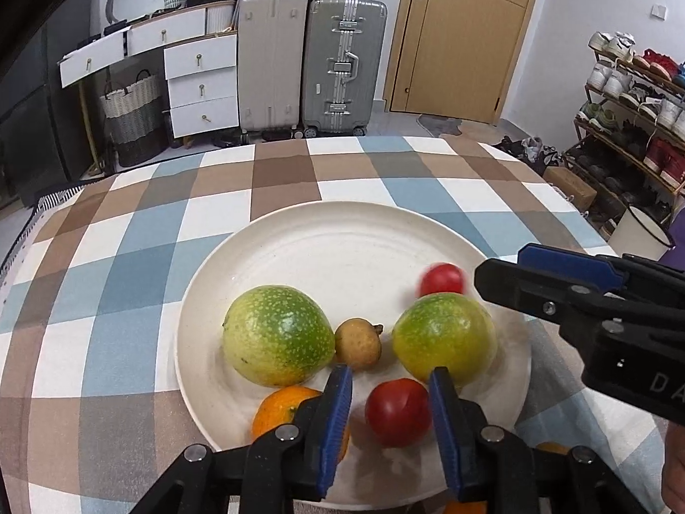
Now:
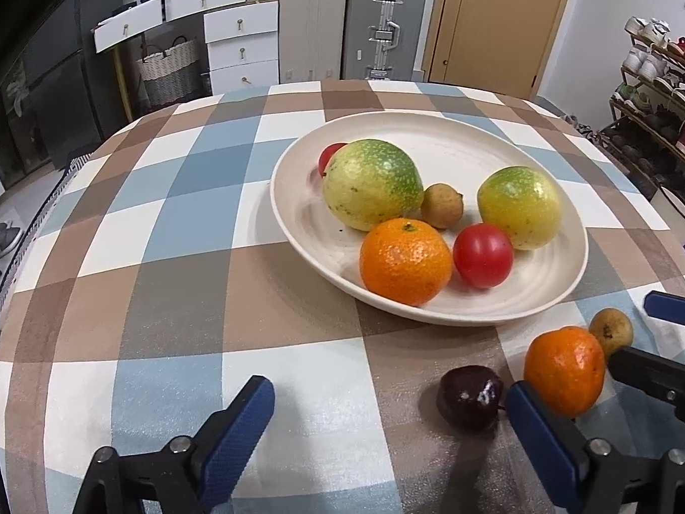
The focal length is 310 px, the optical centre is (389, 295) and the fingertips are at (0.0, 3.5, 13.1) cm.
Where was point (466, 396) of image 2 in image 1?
out of view
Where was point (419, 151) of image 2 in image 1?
[347, 247]
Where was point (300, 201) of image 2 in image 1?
[212, 341]
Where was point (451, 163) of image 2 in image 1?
[383, 259]
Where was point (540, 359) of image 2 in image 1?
out of view
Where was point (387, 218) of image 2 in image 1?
[284, 386]
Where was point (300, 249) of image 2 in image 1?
[193, 416]
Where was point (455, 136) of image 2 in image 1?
[388, 223]
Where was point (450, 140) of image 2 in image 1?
[383, 228]
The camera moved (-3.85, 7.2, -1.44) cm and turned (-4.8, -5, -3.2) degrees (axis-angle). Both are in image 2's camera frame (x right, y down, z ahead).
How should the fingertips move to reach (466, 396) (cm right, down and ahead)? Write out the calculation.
Same point in image 1: out of view, so can't triangulate
Depth ≈ 12.4 cm
Right of the camera ≈ 3.3 cm
Down from the camera ≈ 4.3 cm
From the fingertips = (right, down, depth) - fingertips = (3.3, 4.3, 12.4) - (0.0, 3.5, 13.1) = (3.3, 0.8, -0.7) cm
Between the fingers? maybe
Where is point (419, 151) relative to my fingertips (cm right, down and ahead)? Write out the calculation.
Same point in image 1: (347, 247)
Lens distortion: too large to triangulate
Depth ≈ 25.7 cm
Right of the camera ≈ 2.7 cm
Down from the camera ≈ -13.0 cm
From the fingertips = (right, down, depth) - fingertips = (2.7, -13.0, 25.7) - (0.0, 3.5, 13.1) = (2.7, -16.5, 12.6) cm
Between the fingers? no
